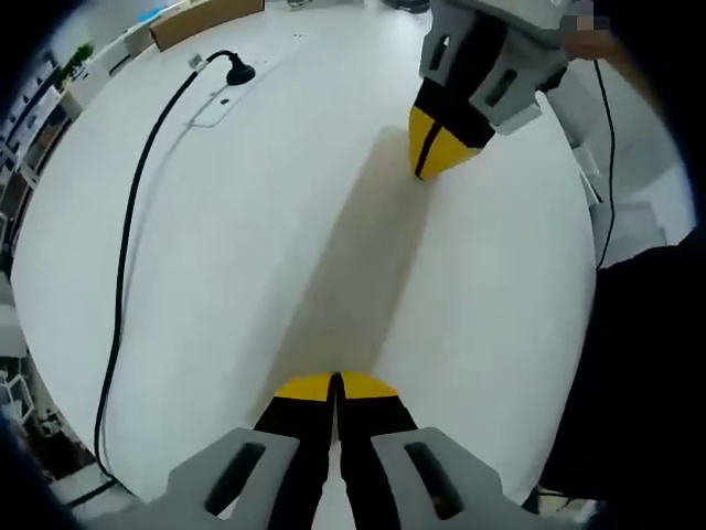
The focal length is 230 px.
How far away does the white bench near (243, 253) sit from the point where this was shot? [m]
0.157 m.
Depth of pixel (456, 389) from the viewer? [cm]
It's about 14.9 cm away.
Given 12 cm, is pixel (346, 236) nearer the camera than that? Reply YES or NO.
NO
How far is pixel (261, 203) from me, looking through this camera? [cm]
I'd say 16.7 cm.
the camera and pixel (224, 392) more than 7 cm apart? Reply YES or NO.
YES
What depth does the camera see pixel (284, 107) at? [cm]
I'd estimate 19.2 cm.
